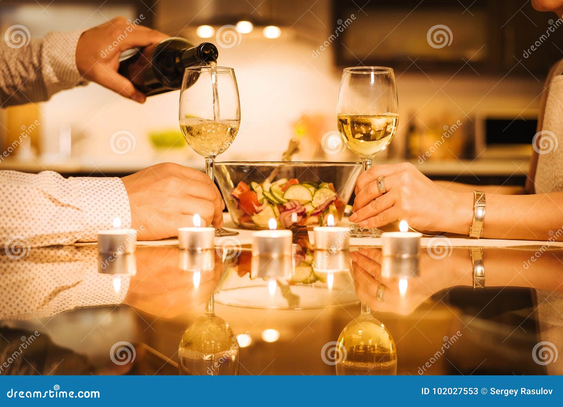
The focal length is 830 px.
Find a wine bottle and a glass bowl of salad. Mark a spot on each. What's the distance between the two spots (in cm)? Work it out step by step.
Wine bottle: pixel (164, 64), depth: about 115.6 cm
Glass bowl of salad: pixel (286, 192), depth: about 95.7 cm
Offset across the image: about 24.7 cm
Depth offset = 115.6 - 95.7 = 19.9 cm
Total distance = sqrt(offset across the image^2 + depth offset^2) = sqrt(24.7^2 + 19.9^2) = 31.7 cm
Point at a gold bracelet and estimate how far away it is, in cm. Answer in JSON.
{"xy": [478, 214], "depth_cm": 93.3}
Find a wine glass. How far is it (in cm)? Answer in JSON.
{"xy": [367, 117], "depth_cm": 96.9}
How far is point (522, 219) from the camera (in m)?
0.93
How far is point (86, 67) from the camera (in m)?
1.27
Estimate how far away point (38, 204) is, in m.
0.86
